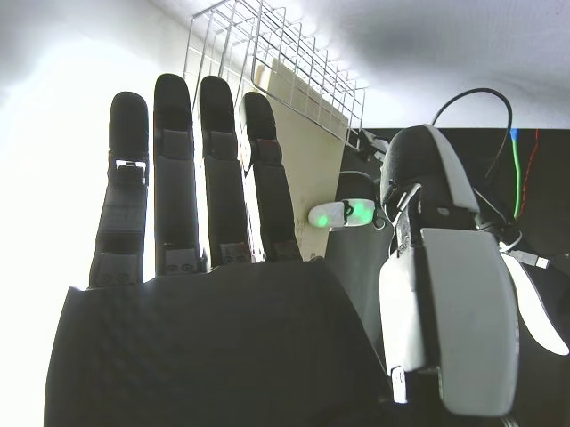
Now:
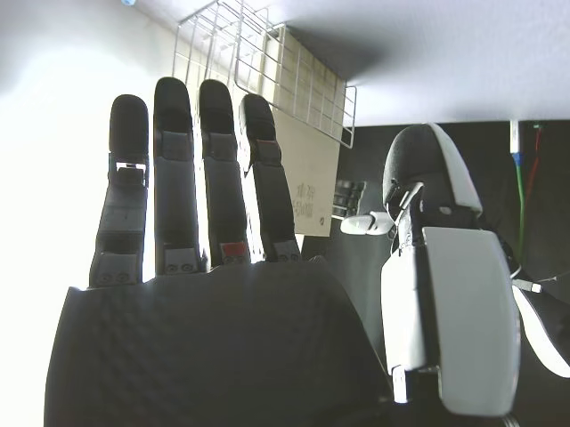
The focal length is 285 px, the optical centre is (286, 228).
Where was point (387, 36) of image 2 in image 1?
[402, 40]
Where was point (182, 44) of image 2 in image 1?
[195, 39]
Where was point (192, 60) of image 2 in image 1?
[206, 55]
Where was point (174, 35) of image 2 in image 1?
[187, 29]
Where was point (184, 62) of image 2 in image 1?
[198, 57]
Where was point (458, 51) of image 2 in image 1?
[470, 58]
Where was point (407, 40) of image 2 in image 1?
[421, 45]
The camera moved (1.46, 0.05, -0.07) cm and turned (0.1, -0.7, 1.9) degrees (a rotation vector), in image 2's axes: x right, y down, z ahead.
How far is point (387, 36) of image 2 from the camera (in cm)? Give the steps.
Same point in image 1: (402, 40)
Lens distortion: too large to triangulate
Estimated depth ~ 34.1 cm
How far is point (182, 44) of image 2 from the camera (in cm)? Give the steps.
Same point in image 1: (195, 39)
Lens distortion: too large to triangulate
Estimated depth ~ 38.7 cm
